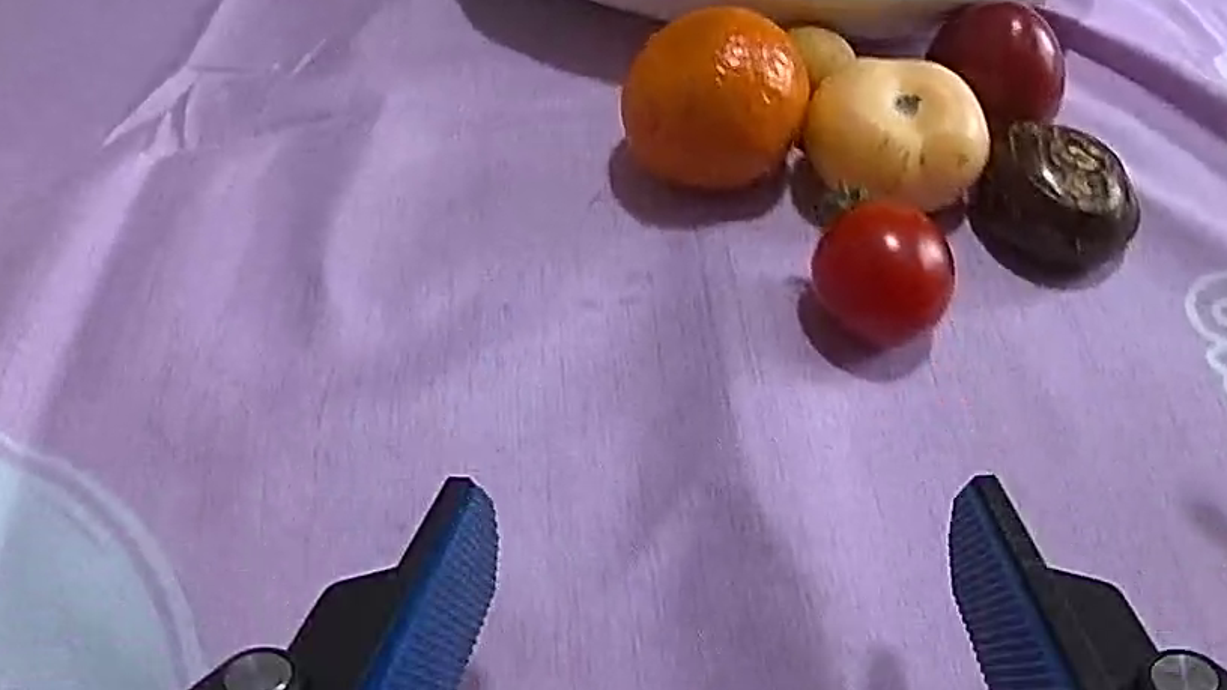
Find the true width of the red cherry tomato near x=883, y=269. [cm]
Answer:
about 3.1 centimetres
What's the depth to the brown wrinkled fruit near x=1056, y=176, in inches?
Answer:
about 8.4 inches
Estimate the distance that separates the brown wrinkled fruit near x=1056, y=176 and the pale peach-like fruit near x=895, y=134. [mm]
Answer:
about 41 millimetres
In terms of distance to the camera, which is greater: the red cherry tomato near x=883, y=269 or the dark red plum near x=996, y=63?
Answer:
the dark red plum
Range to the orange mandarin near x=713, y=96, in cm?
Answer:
about 20.9 centimetres
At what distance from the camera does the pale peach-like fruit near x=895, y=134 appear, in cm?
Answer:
about 21.2 centimetres
